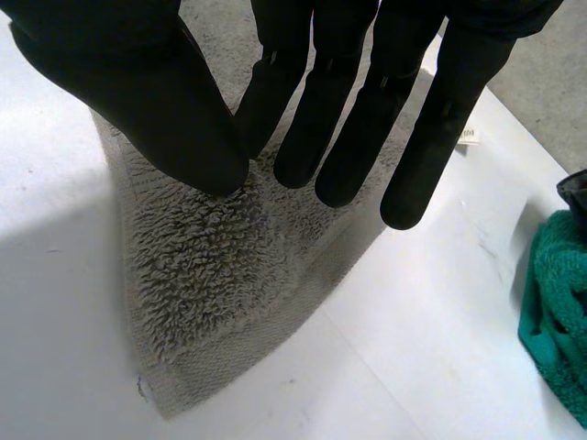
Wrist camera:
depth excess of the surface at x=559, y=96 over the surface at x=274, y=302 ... 14 inches
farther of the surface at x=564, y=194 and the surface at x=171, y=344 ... the surface at x=564, y=194
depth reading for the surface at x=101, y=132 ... 6 inches
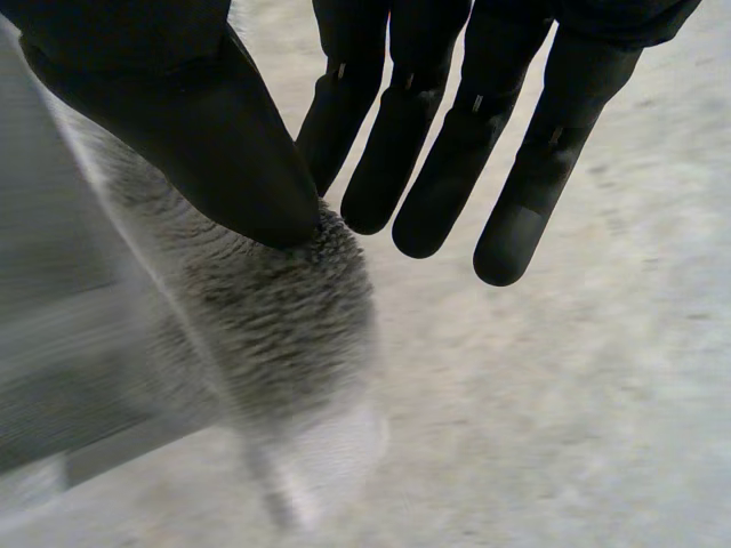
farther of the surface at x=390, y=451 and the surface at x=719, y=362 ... the surface at x=719, y=362
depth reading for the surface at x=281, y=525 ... 20 inches
